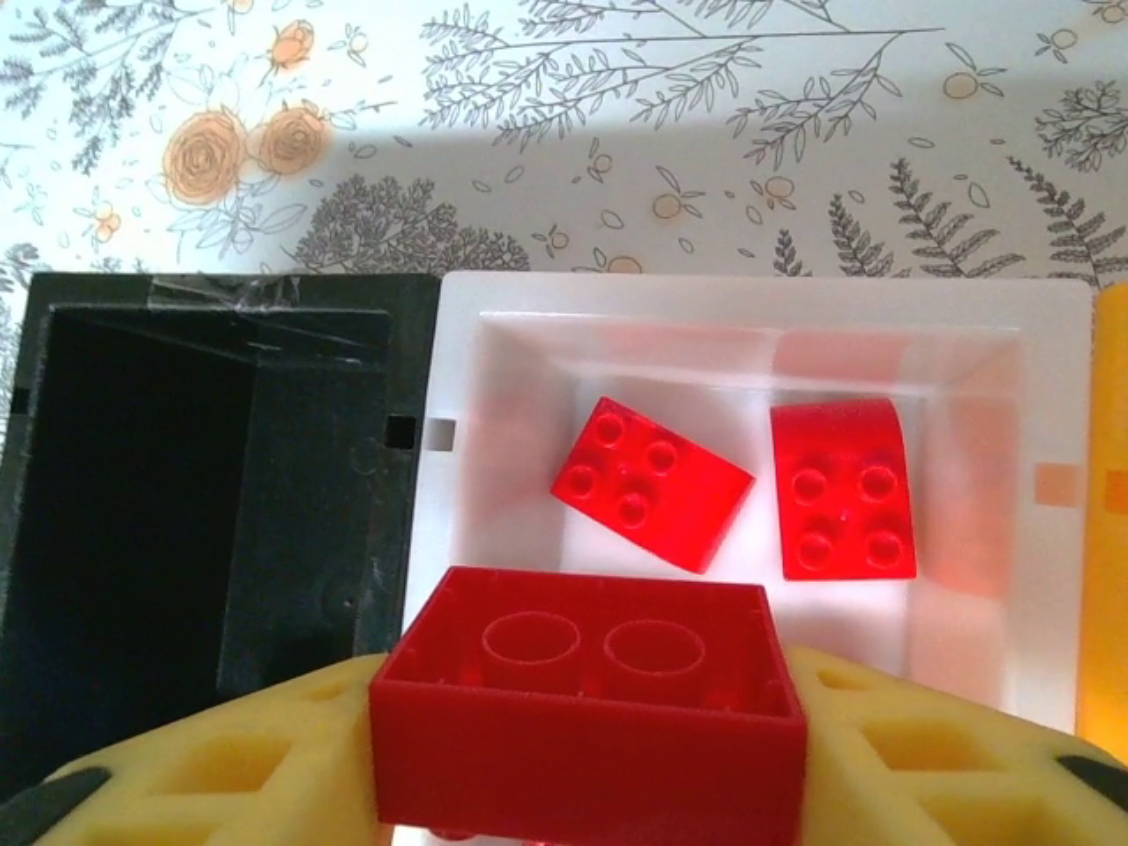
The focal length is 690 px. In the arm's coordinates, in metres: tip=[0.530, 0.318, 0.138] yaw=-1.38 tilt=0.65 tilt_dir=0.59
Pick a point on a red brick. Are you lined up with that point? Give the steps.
Red brick: pixel (591, 723)
Spot straight below the gripper: (577, 684)
Error right in the picture: about 0.008 m
Error up in the picture: about 0.001 m
Picture right, in the arm's axes = (cos(yaw), sin(yaw)) = (cos(-1.38), sin(-1.38)) = (0.190, -0.982)
Picture up, in the arm's axes = (-sin(yaw), cos(yaw)) = (0.982, 0.190)
Move = error right * picture right + error up * picture up = 0.008 * (0.190, -0.982) + 0.001 * (0.982, 0.190) = (0.003, -0.008) m
Goal = tip + move = (0.530, 0.318) + (0.003, -0.008) = (0.533, 0.310) m
Distance to move = sqrt(0.003^2 + (-0.008)^2) = 0.009 m
Lined up (within 0.02 m)? 0.009 < 0.02, so yes
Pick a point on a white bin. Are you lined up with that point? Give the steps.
White bin: pixel (758, 300)
Spot straight below the gripper: (577, 684)
Error right in the picture: about 0.026 m
Error up in the picture: about 0.063 m
Picture right, in the arm's axes = (cos(yaw), sin(yaw)) = (cos(-1.38), sin(-1.38)) = (0.190, -0.982)
Picture up, in the arm's axes = (-sin(yaw), cos(yaw)) = (0.982, 0.190)
Move = error right * picture right + error up * picture up = 0.026 * (0.190, -0.982) + 0.063 * (0.982, 0.190) = (0.067, -0.014) m
Goal = tip + move = (0.530, 0.318) + (0.067, -0.014) = (0.597, 0.304) m
Distance to move = sqrt(0.067^2 + (-0.014)^2) = 0.068 m
Lined up (within 0.02 m)? 0.068 >= 0.02, so no
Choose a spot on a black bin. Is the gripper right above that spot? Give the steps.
Black bin: pixel (212, 459)
Spot straight below the gripper: (577, 684)
Error right in the picture: about -0.153 m
Error up in the picture: about 0.046 m
Picture right, in the arm's axes = (cos(yaw), sin(yaw)) = (cos(-1.38), sin(-1.38)) = (0.190, -0.982)
Picture up, in the arm's axes = (-sin(yaw), cos(yaw)) = (0.982, 0.190)
Move = error right * picture right + error up * picture up = -0.153 * (0.190, -0.982) + 0.046 * (0.982, 0.190) = (0.016, 0.159) m
Goal = tip + move = (0.530, 0.318) + (0.016, 0.159) = (0.546, 0.477) m
Distance to move = sqrt(0.016^2 + 0.159^2) = 0.160 m
Lined up (within 0.02 m)? 0.160 >= 0.02, so no
